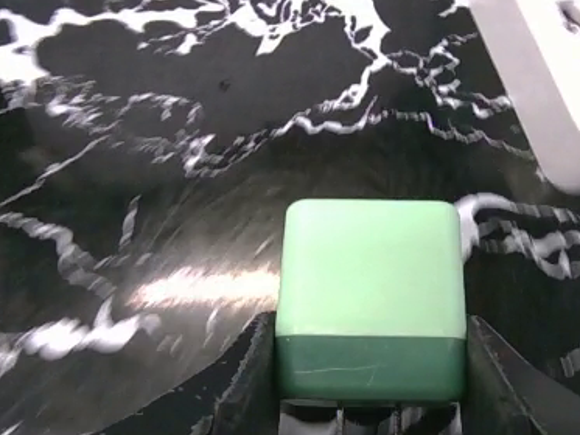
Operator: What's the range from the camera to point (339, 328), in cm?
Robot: roughly 12.4cm
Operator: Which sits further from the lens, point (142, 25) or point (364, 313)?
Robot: point (142, 25)
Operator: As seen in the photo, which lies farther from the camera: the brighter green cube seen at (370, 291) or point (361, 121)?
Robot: point (361, 121)
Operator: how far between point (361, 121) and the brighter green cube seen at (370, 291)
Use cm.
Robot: roughly 8.0cm
